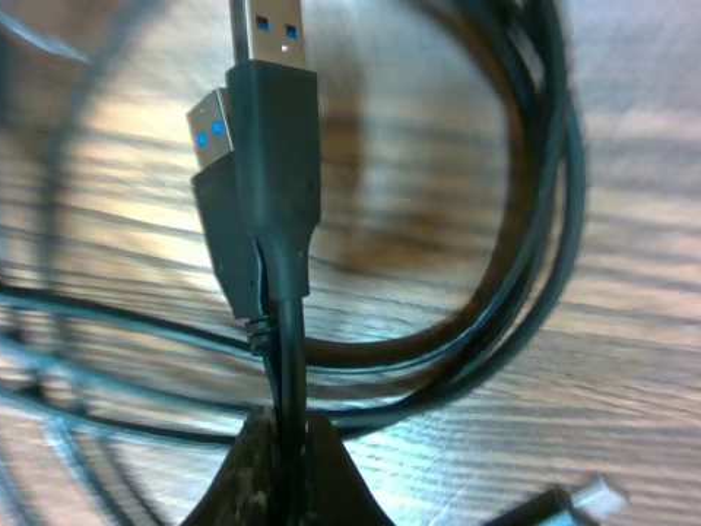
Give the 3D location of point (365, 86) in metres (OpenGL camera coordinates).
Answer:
(0.003, 0.040, -0.108)

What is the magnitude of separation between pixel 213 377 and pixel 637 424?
114mm

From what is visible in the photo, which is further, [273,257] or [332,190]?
[332,190]

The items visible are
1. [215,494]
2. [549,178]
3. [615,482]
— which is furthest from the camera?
[615,482]

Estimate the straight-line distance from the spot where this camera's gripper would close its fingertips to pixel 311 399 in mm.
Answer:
42

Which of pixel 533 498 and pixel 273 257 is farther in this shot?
pixel 533 498

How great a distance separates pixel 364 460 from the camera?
0.465ft

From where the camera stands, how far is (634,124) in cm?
10.5

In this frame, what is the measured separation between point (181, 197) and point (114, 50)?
0.039 m

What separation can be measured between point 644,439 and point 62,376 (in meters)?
0.170

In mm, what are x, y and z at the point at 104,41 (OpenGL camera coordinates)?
(-60, 55, -110)

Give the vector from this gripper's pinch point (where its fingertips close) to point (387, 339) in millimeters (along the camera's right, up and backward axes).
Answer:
(20, 14, -33)

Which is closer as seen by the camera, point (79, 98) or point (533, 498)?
point (79, 98)

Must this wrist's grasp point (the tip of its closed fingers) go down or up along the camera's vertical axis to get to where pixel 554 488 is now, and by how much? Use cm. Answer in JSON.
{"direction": "down", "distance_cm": 2.8}

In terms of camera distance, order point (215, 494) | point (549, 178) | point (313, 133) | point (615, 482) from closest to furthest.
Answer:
1. point (215, 494)
2. point (313, 133)
3. point (549, 178)
4. point (615, 482)

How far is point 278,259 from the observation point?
0.079 meters

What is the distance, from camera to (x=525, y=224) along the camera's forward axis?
114mm

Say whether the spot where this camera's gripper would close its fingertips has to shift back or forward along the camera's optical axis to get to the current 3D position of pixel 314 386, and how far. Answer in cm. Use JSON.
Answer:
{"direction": "forward", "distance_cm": 4.1}

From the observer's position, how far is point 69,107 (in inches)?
4.57

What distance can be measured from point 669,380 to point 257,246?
107mm

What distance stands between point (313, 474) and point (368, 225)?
65 mm

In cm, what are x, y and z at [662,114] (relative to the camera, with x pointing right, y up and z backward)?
(6.4, 3.1, -10.4)

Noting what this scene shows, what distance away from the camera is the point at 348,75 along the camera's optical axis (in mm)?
107

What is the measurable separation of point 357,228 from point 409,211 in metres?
0.013

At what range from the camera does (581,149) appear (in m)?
0.107

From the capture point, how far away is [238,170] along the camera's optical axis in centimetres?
7.9

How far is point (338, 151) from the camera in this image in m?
0.113
